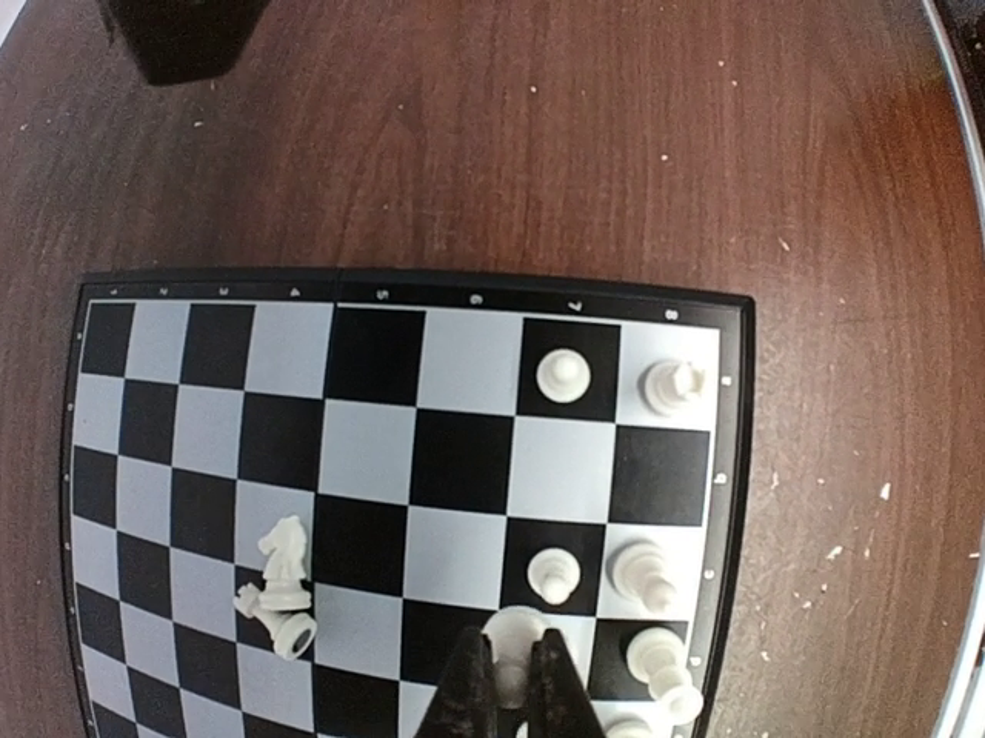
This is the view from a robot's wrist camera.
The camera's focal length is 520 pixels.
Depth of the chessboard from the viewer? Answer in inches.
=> approximately 6.4 inches
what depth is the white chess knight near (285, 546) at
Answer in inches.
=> approximately 6.1 inches
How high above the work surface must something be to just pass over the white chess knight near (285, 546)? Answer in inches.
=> approximately 1.3 inches
